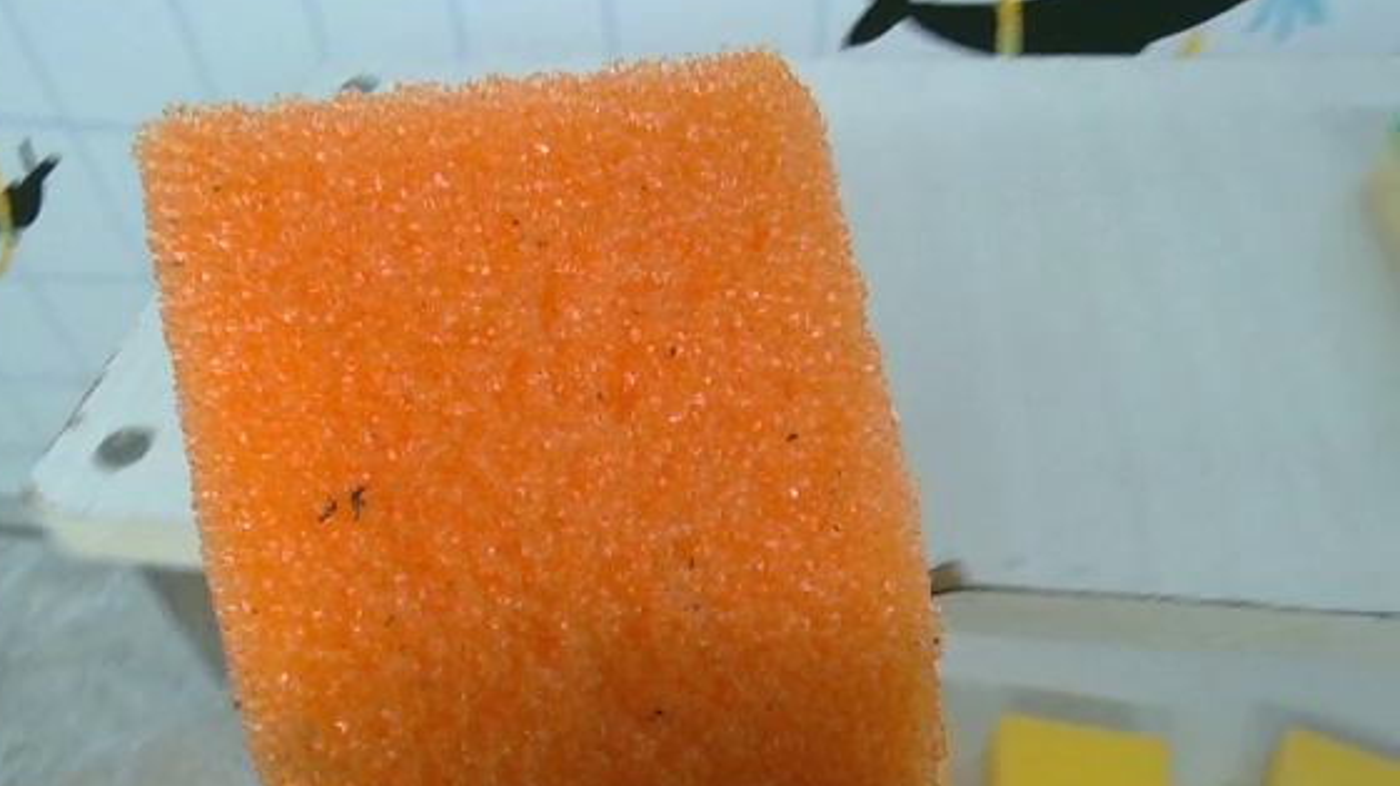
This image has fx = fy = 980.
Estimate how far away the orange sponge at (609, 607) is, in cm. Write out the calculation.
Actual size ≈ 6.4 cm
Opposite edges: (234, 673), (922, 553)
Apparent size = √((922 − 234)² + (673 − 553)²) = 698 px
Depth = focal length × actual size / apparent size = 980 × 6.4 / 698 = 9.0 cm
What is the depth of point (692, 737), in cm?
8.5
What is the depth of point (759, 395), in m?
0.090
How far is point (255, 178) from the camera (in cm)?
9.4
